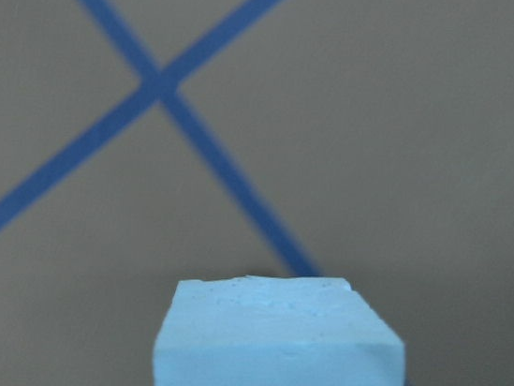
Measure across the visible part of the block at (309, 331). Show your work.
Actual size ≈ 6.2 cm
Edge pixels: (160, 331), (392, 331)
Size in pixels = 392 - 160 = 232 px
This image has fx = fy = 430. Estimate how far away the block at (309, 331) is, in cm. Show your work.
Distance = focal length * actual size / size in pixels = 430 * 6.2 / 232 = 11.5 cm
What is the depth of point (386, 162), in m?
0.185
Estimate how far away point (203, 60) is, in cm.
18.1
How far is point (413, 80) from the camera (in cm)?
18.7
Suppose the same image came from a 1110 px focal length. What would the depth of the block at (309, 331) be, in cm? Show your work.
Distance = focal length * actual size / size in pixels = 1110 * 6.2 / 232 = 29.7 cm
